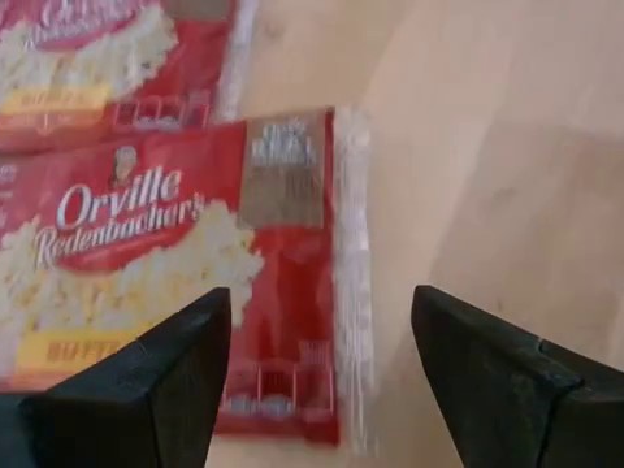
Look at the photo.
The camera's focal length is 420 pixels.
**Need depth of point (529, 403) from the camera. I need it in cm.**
6.6 cm.

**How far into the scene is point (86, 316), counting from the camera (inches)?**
Roughly 5.3 in.

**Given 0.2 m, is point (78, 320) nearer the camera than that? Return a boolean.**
True

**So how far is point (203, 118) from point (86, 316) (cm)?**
Approximately 8.4 cm.

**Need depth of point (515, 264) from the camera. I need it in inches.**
Depth: 4.8 in.

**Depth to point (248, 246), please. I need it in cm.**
Somewhere near 12.9 cm.

